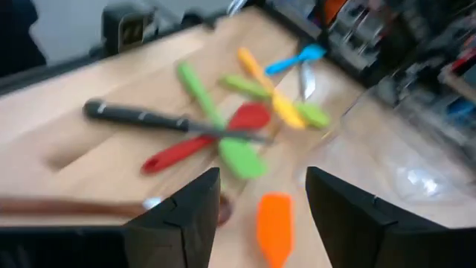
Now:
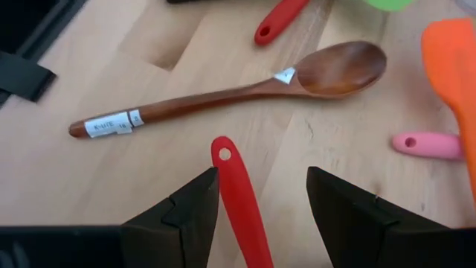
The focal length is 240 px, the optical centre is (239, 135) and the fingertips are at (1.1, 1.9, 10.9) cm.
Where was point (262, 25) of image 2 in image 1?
[153, 157]
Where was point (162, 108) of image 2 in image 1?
[22, 204]
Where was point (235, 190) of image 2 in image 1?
out of view
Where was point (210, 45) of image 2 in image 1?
[104, 160]
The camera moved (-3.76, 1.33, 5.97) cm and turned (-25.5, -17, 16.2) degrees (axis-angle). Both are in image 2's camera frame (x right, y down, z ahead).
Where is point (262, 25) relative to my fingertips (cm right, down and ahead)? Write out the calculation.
Same point in image 1: (153, 157)
Lens distortion: small
With the camera's turn undone = (153, 157) rotated by (25.5, 17, -16.2) degrees = (220, 62)
Disparity in x = 220 − 262 = -42 px
Pixels from centre = 220 − 239 = -19 px
Depth = (focal length × move right − pixels from centre × move ahead) ÷ disparity = (240 × (-3.76) − (-19) × 5.97) ÷ (-42) = (-902.4 − (-113.43)) ÷ (-42) = -788.97 ÷ (-42) = 18.8 cm
Right of the camera = (x − centre x) × depth ÷ focal length = (262 − 239) × 18.8 ÷ 240 = 1.8 cm
Down from the camera = (y − centre y) × depth ÷ focal length = (25 − 135) × 18.8 ÷ 240 = -8.6 cm
From the fingertips = (right, down, depth) − fingertips = (1.8, -8.6, 18.8) − (1.1, 1.9, 10.9) = (0.7, -10.5, 7.9) cm
Would closing now pinch that exact spot? no
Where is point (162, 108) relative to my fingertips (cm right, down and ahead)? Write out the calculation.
Same point in image 1: (22, 204)
Lens distortion: small
With the camera's turn undone = (22, 204) rotated by (25.5, 17, -16.2) degrees = (142, 130)
Disparity in y = 130 − 108 = 22 px
Pixels from centre = 130 − 135 = -5 px
Depth = (focal length × move down − pixels from centre × move ahead) ÷ disparity = (240 × 1.33 − (-5) × 5.97) ÷ 22 = (319.2 − (-29.85)) ÷ 22 = 349.05 ÷ 22 = 15.9 cm
Right of the camera = (x − centre x) × depth ÷ focal length = (162 − 239) × 15.9 ÷ 240 = -5.1 cm
Down from the camera = (y − centre y) × depth ÷ focal length = (108 − 135) × 15.9 ÷ 240 = -1.8 cm
From the fingertips = (right, down, depth) − fingertips = (-5.1, -1.8, 15.9) − (1.1, 1.9, 10.9) = (-6.2, -3.7, 5.0) cm
Would closing now pinch that exact spot? no
